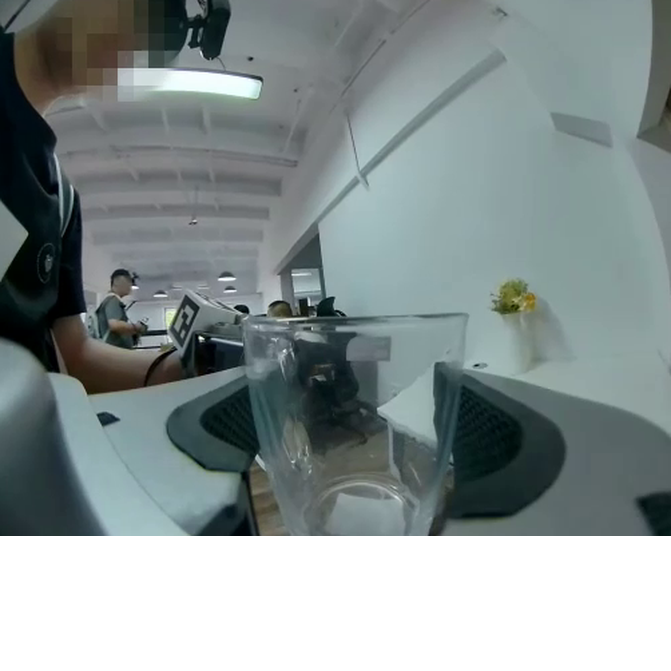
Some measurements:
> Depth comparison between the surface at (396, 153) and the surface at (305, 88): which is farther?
surface at (305, 88)
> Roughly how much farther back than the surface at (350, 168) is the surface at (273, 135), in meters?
0.90
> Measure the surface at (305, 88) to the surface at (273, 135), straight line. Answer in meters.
0.94
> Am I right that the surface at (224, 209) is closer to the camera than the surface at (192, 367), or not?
nope
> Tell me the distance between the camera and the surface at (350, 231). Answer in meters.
1.80
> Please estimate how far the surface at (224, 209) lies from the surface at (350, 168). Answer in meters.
3.84
